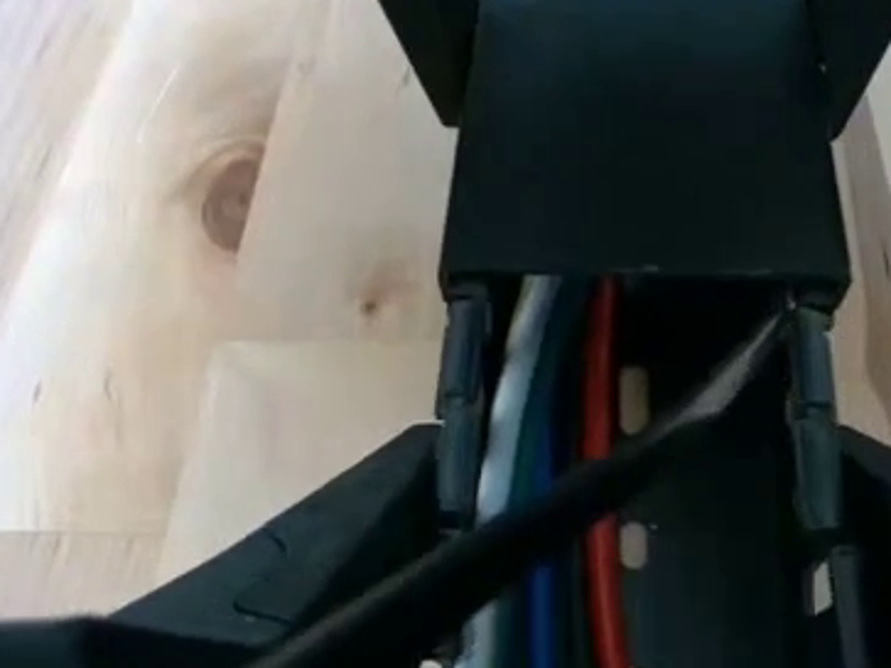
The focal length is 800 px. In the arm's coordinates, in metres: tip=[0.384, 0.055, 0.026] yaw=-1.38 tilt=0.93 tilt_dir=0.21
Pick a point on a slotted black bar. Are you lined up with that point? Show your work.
Slotted black bar: at (720, 583)
Spot straight below the gripper: (635, 491)
Gap right in the picture ≈ 0.012 m
Gap up in the picture ≈ -0.013 m
Picture right, in the arm's axes = (cos(yaw), sin(yaw)) = (cos(-1.38), sin(-1.38)) = (0.190, -0.982)
Picture up, in the arm's axes = (-sin(yaw), cos(yaw)) = (0.982, 0.190)
Move = gap right · picture right + gap up · picture up = 0.012 · (0.190, -0.982) + (-0.013) · (0.982, 0.190) = (-0.010, -0.014) m
New position = tip + move = (0.384, 0.055) + (-0.010, -0.014) = (0.374, 0.041) m
Length of the move = √((-0.010)² + (-0.014)²) = 0.017 m
Lined up (within 0.02 m)? 0.017 < 0.02, so yes
